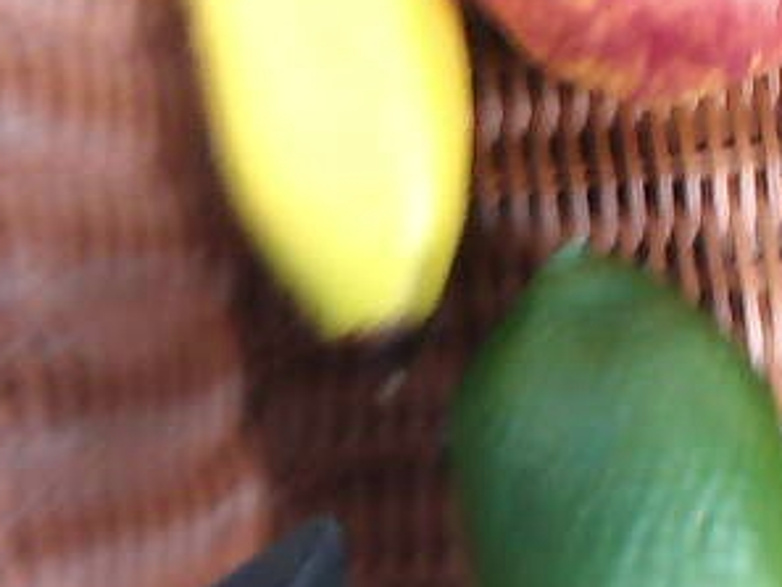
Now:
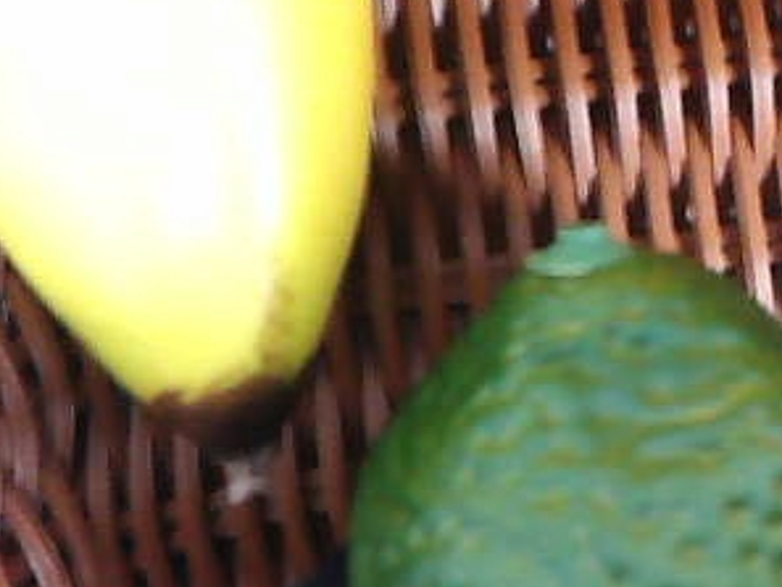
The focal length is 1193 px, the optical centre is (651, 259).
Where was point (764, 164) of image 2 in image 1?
[694, 232]
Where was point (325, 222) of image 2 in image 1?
[445, 230]
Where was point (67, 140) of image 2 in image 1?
[316, 177]
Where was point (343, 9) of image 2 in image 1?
[458, 117]
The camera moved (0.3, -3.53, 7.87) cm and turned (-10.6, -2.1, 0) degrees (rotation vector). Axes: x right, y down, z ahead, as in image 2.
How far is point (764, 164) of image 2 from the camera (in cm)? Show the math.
Same point in image 1: (694, 232)
Lens distortion: small
With the camera's turn undone = (694, 232) rotated by (10.6, 2.1, 0) degrees = (739, 7)
Shift in y = 7 - 164 = -157 px
Pixels from centre = 7 - 259 = -252 px
Depth = (focal length × move down - pixels from centre × move ahead) / shift = (1193 × (-3.53) - (-252) × 7.87) / (-157) = (-4211.29 - (-1983.24)) / (-157) = -2228.05 / (-157) = 14.2 cm
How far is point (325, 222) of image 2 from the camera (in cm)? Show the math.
Same point in image 1: (445, 230)
Lens distortion: small
With the camera's turn undone = (445, 230) rotated by (10.6, 2.1, 0) degrees = (486, 6)
Shift in y = 6 - 222 = -216 px
Pixels from centre = 6 - 259 = -253 px
Depth = (focal length × move down - pixels from centre × move ahead) / shift = (1193 × (-3.53) - (-253) × 7.87) / (-216) = (-4211.29 - (-1991.11)) / (-216) = -2220.18 / (-216) = 10.3 cm
